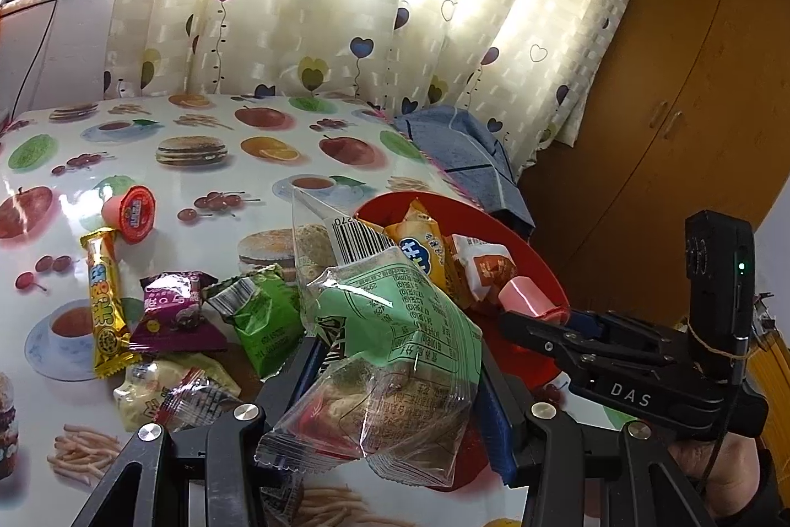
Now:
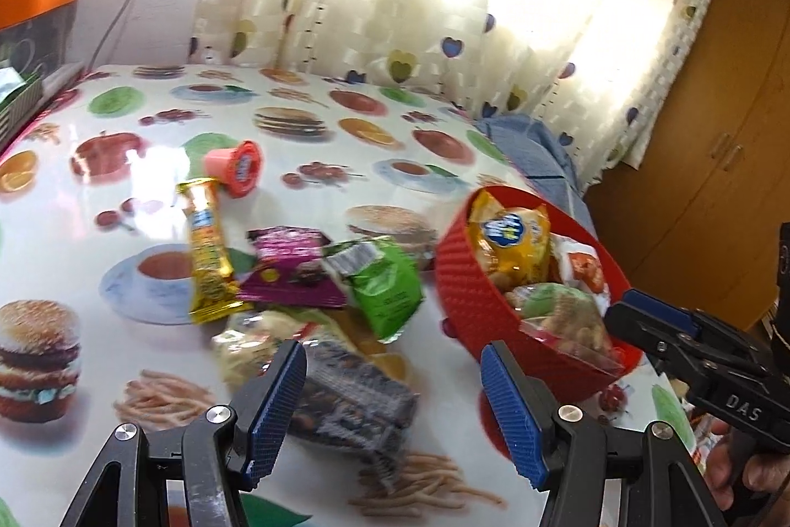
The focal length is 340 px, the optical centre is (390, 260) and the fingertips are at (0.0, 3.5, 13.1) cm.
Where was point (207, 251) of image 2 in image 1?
[102, 307]
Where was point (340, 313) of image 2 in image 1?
[224, 354]
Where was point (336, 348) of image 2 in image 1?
[213, 394]
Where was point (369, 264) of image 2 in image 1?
[248, 301]
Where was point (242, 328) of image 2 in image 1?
[135, 379]
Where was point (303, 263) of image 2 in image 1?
[181, 310]
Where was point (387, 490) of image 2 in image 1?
[284, 525]
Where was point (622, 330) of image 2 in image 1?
[517, 335]
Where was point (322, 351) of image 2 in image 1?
[202, 397]
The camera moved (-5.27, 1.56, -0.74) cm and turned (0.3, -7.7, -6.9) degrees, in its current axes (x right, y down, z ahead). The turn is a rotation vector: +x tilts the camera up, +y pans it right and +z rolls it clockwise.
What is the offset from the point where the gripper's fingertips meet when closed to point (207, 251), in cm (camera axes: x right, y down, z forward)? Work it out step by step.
Match in image 1: (102, 307)
Lens distortion: too large to triangulate
Depth ≈ 19.0 cm
Right of the camera ≈ -11.4 cm
Down from the camera ≈ -0.6 cm
Offset = (right, down, depth) - fingertips = (-11.4, -0.6, 19.0) - (0.0, 3.5, 13.1) = (-11.4, -4.1, 5.9) cm
If I closed now, would that point be between the fingertips? no
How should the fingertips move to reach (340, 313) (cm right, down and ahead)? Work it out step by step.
Match in image 1: (224, 354)
Lens distortion: too large to triangulate
Depth ≈ 21.7 cm
Right of the camera = (x - centre x) · depth / focal length = (340 - 390) · 21.7 / 340 = -3.2 cm
Down from the camera = (y - centre y) · depth / focal length = (313 - 260) · 21.7 / 340 = 3.4 cm
Offset = (right, down, depth) - fingertips = (-3.2, 3.4, 21.7) - (0.0, 3.5, 13.1) = (-3.2, -0.1, 8.6) cm
If I closed now, would that point be between the fingertips? no
